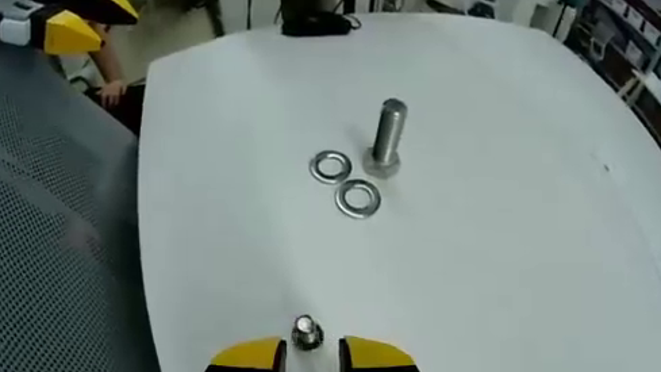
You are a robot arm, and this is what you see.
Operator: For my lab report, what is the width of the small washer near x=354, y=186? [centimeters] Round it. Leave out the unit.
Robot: 4
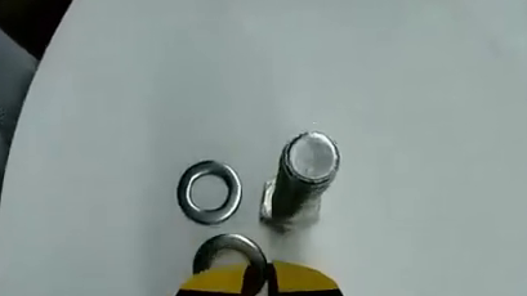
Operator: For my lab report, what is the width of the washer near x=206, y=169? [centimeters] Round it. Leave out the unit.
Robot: 4
